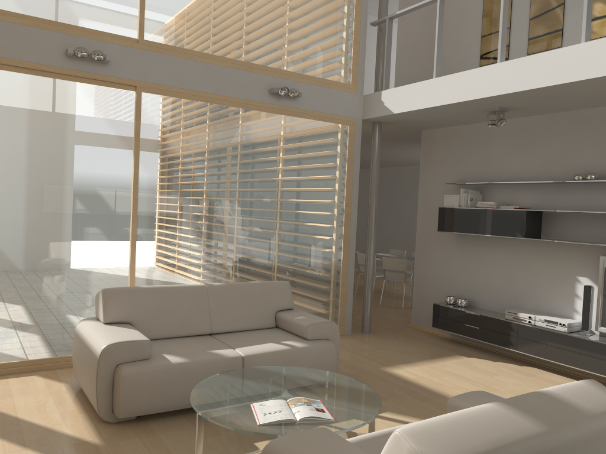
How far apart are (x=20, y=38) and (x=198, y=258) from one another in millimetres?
2533

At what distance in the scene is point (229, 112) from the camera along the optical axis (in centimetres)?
554

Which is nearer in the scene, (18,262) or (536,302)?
(18,262)

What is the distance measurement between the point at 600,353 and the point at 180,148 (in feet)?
14.6

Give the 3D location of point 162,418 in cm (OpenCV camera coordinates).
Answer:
(-101, 138, 377)

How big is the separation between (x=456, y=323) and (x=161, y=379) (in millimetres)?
3808

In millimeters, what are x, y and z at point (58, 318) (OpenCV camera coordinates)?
(-2219, 834, 4758)

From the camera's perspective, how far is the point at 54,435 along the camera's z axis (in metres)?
3.43

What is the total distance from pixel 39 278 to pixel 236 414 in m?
2.65

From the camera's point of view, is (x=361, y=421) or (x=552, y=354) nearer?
(x=361, y=421)

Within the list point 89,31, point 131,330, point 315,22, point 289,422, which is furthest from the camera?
point 315,22

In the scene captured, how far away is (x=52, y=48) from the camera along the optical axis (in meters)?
4.59

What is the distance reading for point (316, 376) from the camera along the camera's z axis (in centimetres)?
372

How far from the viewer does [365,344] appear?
6.16 m

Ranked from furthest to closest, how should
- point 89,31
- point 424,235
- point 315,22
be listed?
1. point 424,235
2. point 315,22
3. point 89,31

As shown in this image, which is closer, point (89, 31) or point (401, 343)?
point (89, 31)

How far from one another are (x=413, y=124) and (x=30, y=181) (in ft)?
14.6

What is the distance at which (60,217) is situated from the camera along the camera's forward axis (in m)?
4.72

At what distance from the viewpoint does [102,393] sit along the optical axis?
359 cm

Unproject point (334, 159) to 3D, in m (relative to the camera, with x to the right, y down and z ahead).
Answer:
(0.38, -0.82, 6.33)

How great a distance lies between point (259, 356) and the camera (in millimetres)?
4097

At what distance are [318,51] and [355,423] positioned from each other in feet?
14.7

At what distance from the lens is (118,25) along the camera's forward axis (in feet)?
16.1
